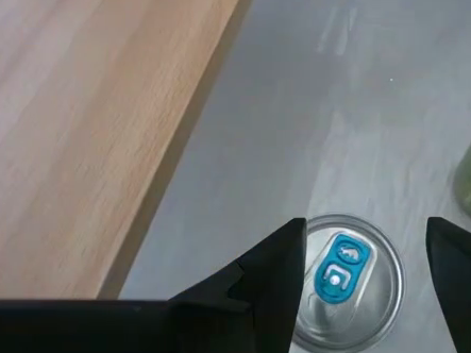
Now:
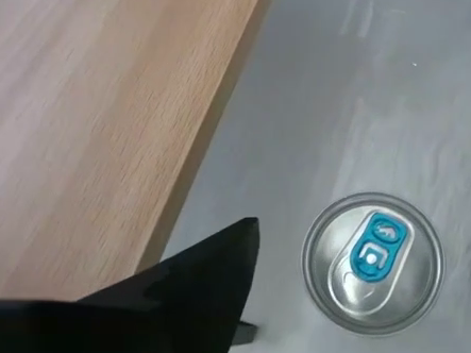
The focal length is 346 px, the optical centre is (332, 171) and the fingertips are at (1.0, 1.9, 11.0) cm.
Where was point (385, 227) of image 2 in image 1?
[348, 248]
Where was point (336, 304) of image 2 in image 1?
[301, 327]
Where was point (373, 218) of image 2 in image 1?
[337, 240]
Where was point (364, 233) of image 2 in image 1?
[328, 255]
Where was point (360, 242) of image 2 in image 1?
[324, 264]
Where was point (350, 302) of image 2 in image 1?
[314, 324]
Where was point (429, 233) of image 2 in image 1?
[390, 253]
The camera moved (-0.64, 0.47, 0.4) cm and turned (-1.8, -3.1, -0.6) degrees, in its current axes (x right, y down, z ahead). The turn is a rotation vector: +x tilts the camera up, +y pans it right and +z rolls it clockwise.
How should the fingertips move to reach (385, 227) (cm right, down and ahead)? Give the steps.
In image 1: (348, 248)
Lens distortion: small
Corrected for the turn = (348, 248) rotated by (1.8, 3.1, 0.6) degrees = (366, 237)
Disparity in x = 366 - 385 = -19 px
Pixels from centre = 366 - 332 = 34 px
Depth = (focal length · move right - pixels from centre · move ahead) / disparity = (346 · (-0.64) - 34 · 0.4) / (-19) = (-221.44 - 13.6) / (-19) = -235.04 / (-19) = 12.4 cm
Right of the camera = (x - centre x) · depth / focal length = (385 - 332) · 12.4 / 346 = 1.9 cm
Down from the camera = (y - centre y) · depth / focal length = (227 - 171) · 12.4 / 346 = 2.0 cm
Offset = (right, down, depth) - fingertips = (1.9, 2.0, 12.4) - (1.0, 1.9, 11.0) = (0.9, 0.1, 1.4) cm
If I closed now, would that point be between the fingertips? maybe
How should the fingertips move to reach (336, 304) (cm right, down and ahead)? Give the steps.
In image 1: (301, 327)
Lens distortion: small
Corrected for the turn = (301, 327) rotated by (1.8, 3.1, 0.6) degrees = (319, 313)
Disparity in x = 319 - 336 = -17 px
Pixels from centre = 319 - 332 = -13 px
Depth = (focal length · move right - pixels from centre · move ahead) / disparity = (346 · (-0.64) - (-13) · 0.4) / (-17) = (-221.44 - (-5.2)) / (-17) = -216.24 / (-17) = 12.7 cm
Right of the camera = (x - centre x) · depth / focal length = (336 - 332) · 12.7 / 346 = 0.1 cm
Down from the camera = (y - centre y) · depth / focal length = (304 - 171) · 12.7 / 346 = 4.9 cm
Offset = (right, down, depth) - fingertips = (0.1, 4.9, 12.7) - (1.0, 1.9, 11.0) = (-0.9, 3.0, 1.7) cm
If I closed now, would that point be between the fingertips? no
